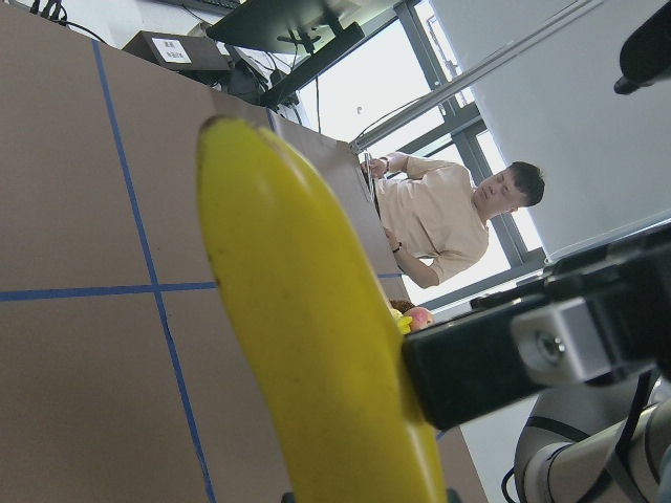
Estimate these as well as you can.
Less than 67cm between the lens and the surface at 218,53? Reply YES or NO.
NO
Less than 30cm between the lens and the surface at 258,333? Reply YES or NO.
YES
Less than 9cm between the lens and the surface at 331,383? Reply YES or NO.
NO
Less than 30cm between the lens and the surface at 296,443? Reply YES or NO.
YES
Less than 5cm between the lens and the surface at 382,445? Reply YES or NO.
NO
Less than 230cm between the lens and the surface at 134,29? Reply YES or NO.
YES
